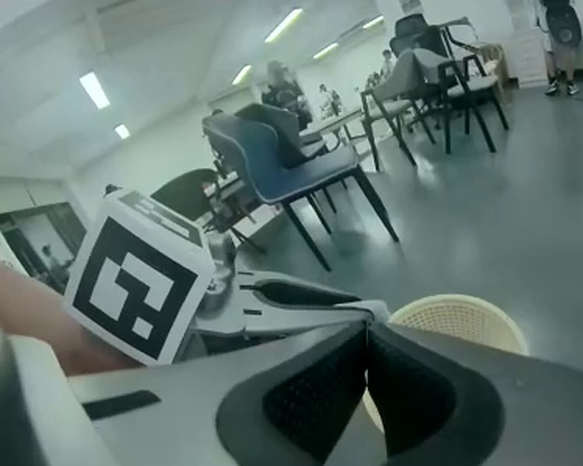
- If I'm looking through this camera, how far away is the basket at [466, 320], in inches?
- 14.8 in, roughly.
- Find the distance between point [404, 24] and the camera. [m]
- I'd estimate 1.525 m.
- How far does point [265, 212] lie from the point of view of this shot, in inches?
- I'd say 91.5 in.
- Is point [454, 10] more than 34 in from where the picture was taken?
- yes
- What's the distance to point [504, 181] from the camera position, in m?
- The depth is 0.860 m.
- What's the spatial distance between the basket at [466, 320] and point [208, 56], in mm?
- The distance is about 5235 mm.
